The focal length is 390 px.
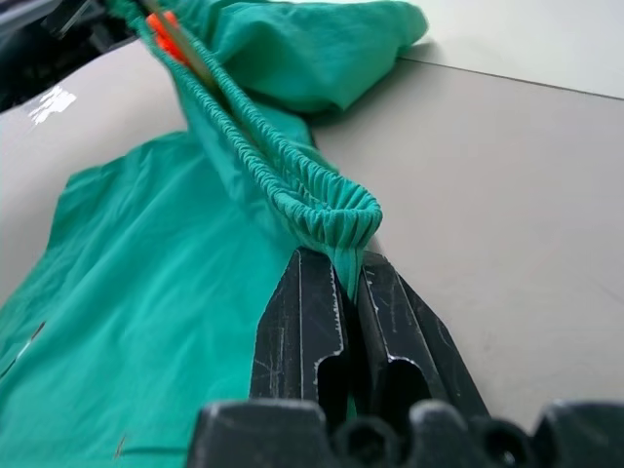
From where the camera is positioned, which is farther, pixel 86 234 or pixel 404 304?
pixel 86 234

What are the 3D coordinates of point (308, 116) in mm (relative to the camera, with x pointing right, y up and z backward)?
(1, 85, -284)

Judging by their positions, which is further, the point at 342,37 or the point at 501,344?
the point at 342,37

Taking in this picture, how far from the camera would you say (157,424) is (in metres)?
0.158

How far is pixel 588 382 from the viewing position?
13.0cm

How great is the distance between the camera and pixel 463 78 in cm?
26.9

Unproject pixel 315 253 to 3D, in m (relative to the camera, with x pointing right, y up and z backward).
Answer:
(0.002, -0.004, -0.076)

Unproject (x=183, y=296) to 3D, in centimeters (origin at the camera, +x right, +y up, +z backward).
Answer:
(-6.5, -3.4, -20.1)

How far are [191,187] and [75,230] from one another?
9.7 centimetres

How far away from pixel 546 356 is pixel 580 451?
10.8 cm

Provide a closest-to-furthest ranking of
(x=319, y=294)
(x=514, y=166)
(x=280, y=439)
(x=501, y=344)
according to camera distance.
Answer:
(x=280, y=439), (x=319, y=294), (x=501, y=344), (x=514, y=166)

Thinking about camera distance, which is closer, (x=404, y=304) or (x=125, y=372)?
(x=404, y=304)

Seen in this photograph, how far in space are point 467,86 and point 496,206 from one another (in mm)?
115

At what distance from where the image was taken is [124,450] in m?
0.155

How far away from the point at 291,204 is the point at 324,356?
1.53 inches

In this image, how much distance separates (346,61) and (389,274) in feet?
0.734

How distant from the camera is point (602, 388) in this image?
0.421ft

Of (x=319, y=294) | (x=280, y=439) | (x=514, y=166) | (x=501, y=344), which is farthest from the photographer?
(x=514, y=166)

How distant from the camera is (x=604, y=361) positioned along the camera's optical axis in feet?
0.436

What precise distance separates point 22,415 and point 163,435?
0.300 ft

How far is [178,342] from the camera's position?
0.182m

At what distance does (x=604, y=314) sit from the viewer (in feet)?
0.467

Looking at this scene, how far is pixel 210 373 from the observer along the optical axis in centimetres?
16.6
